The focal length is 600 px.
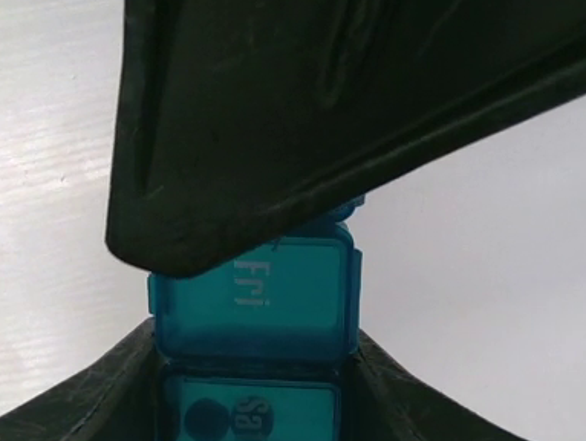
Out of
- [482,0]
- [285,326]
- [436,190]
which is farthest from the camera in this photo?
[436,190]

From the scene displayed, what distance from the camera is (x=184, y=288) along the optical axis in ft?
0.373

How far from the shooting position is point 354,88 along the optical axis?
6.5cm

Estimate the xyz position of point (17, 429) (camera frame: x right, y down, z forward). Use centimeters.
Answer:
(-3.7, 2.8, 7.7)

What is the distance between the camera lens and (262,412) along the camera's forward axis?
0.377 feet

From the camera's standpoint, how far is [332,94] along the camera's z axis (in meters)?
0.066

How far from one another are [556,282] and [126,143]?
269mm

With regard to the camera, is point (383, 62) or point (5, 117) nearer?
point (383, 62)

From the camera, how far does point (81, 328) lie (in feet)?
0.810

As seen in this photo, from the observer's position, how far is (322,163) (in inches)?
2.74

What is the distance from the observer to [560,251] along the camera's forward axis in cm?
29.2

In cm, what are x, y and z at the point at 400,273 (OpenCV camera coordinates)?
(4.9, 2.4, 27.5)

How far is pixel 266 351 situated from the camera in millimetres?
115

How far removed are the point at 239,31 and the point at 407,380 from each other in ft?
0.219

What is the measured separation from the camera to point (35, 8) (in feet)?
0.748

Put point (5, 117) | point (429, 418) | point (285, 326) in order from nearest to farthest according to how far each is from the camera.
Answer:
point (429, 418)
point (285, 326)
point (5, 117)

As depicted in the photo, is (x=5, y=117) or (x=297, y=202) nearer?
(x=297, y=202)

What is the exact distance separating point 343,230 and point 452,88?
5.2 cm

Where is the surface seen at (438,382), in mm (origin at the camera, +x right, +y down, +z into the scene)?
(70, 78, 287)

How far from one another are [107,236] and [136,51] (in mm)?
26

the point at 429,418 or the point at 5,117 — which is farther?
the point at 5,117

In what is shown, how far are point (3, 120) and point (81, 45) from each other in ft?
0.138
